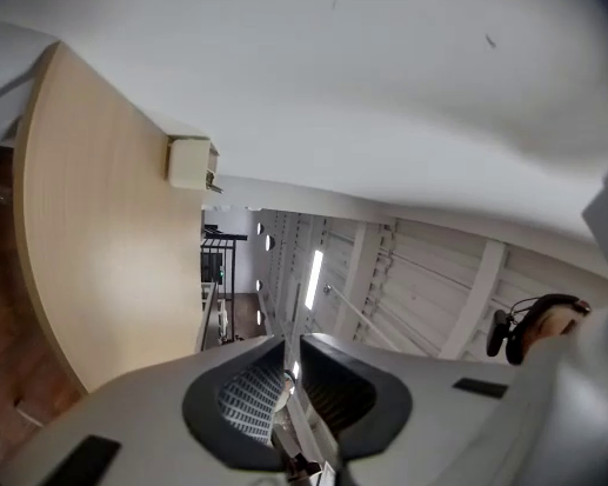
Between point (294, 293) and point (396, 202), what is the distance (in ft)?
11.856

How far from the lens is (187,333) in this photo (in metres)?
0.662

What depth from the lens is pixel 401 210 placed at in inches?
62.05

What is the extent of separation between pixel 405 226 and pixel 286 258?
3.342m

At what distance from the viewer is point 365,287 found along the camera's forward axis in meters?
2.392

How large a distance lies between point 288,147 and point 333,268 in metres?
3.012

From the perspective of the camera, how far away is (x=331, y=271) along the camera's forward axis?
3415 millimetres

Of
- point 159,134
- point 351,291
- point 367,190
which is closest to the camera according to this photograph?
point 159,134

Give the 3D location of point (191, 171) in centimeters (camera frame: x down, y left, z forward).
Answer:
(-19.0, 28.8, 38.9)

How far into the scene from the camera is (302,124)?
30.9 cm

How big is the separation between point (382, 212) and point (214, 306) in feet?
6.635

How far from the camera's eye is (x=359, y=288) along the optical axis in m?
2.364

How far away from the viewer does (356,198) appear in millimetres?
1745

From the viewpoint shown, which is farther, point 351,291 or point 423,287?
point 351,291

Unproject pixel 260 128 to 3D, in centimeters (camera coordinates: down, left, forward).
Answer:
(-25.2, 9.1, 34.5)

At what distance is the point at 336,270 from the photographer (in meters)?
3.217

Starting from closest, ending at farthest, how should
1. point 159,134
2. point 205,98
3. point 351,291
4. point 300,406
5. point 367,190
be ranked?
point 205,98 → point 159,134 → point 367,190 → point 351,291 → point 300,406

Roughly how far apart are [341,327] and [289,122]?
270.3cm

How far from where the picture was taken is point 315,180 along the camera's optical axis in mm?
1050

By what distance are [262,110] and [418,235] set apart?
79.01 inches

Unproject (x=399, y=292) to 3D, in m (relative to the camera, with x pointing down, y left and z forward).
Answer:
(0.578, -1.139, 1.966)

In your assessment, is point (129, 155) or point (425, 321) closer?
point (129, 155)

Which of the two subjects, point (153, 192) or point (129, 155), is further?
point (153, 192)
